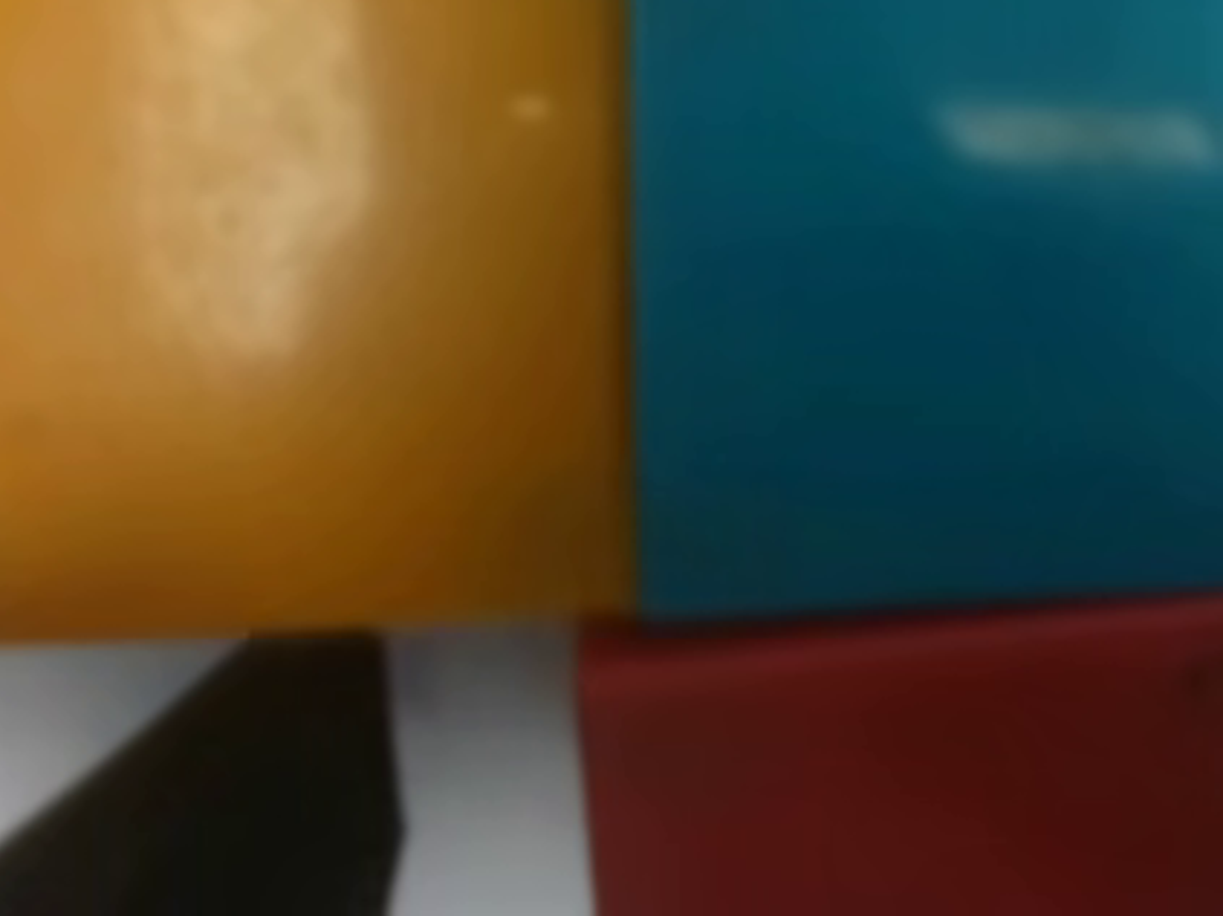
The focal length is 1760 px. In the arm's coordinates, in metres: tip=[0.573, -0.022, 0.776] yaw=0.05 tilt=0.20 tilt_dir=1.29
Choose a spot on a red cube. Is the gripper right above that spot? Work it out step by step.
Red cube: pixel (932, 758)
Where the gripper would land: (846, 663)
Offset right in the image ≈ 0.003 m
Offset up in the image ≈ 0.003 m
Image right, in the arm's axes = (cos(yaw), sin(yaw)) = (cos(0.05), sin(0.05)) = (0.999, 0.050)
Image up, in the arm's axes = (-sin(yaw), cos(yaw)) = (-0.050, 0.999)
Move = offset right × image right + offset up × image up = 0.003 × (0.999, 0.050) + 0.003 × (-0.050, 0.999) = (0.003, 0.003) m
New position = tip + move = (0.573, -0.022) + (0.003, 0.003) = (0.576, -0.019) m
Length of the move = √(0.003² + 0.003²) = 0.004 m
Lined up (within 0.02 m)? 0.004 < 0.02, so yes
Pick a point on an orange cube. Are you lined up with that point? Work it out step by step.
Orange cube: pixel (224, 223)
Where the gripper would land: (846, 663)
Offset right in the image ≈ -0.034 m
Offset up in the image ≈ 0.035 m
Image right, in the arm's axes = (cos(yaw), sin(yaw)) = (cos(0.05), sin(0.05)) = (0.999, 0.050)
Image up, in the arm's axes = (-sin(yaw), cos(yaw)) = (-0.050, 0.999)
Move = offset right × image right + offset up × image up = -0.034 × (0.999, 0.050) + 0.035 × (-0.050, 0.999) = (-0.036, 0.033) m
New position = tip + move = (0.573, -0.022) + (-0.036, 0.033) = (0.537, 0.011) m
Length of the move = √((-0.036)² + 0.033²) = 0.049 m
Lined up (within 0.02 m)? 0.049 ≥ 0.02, so no
